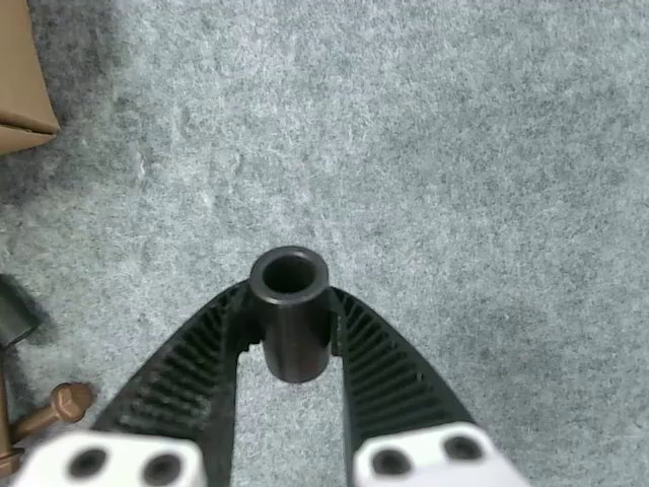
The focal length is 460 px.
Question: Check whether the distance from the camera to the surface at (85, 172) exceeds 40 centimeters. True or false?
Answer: False

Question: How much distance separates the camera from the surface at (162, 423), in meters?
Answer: It's roughly 0.083 meters from the lens.

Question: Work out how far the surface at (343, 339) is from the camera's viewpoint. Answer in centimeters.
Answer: Maybe 11.2 centimeters.

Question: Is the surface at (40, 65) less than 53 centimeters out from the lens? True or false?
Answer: True

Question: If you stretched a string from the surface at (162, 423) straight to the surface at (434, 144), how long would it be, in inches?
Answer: My estimate is 7.4 inches.

